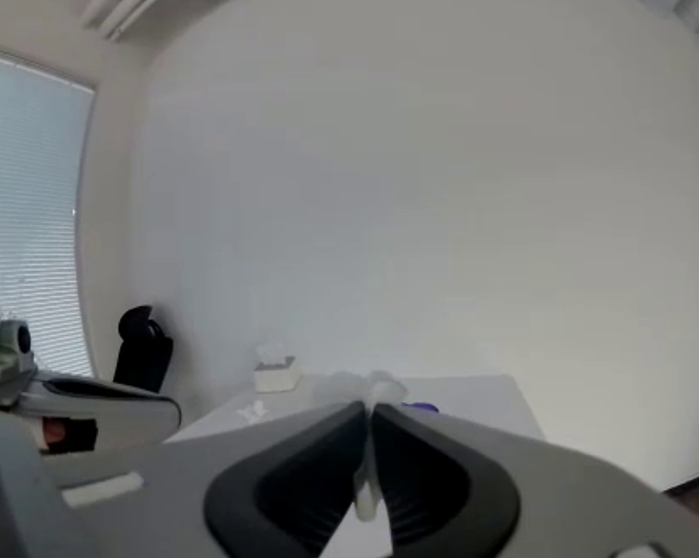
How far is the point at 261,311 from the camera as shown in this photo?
2.817 ft

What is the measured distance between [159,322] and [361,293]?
3.382 feet

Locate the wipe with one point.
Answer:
(366,479)

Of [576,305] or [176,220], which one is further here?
[176,220]

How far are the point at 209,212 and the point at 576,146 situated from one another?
1.24 m

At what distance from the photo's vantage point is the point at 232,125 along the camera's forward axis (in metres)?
0.87

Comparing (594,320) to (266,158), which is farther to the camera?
(266,158)

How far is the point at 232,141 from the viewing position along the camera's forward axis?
34.33 inches

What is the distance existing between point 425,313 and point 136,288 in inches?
56.25

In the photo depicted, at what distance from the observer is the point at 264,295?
0.85 metres

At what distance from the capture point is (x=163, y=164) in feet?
3.42

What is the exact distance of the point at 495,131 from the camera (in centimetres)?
56.9

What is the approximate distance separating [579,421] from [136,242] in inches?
78.54

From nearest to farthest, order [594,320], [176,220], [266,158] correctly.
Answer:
[594,320] → [266,158] → [176,220]

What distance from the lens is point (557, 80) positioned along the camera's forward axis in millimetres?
482

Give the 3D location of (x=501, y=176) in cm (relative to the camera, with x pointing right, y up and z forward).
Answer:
(39.6, 27.2, 57.6)

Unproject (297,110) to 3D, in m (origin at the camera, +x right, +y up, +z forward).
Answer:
(-0.185, 0.565, 0.769)

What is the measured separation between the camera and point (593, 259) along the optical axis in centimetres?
50.3
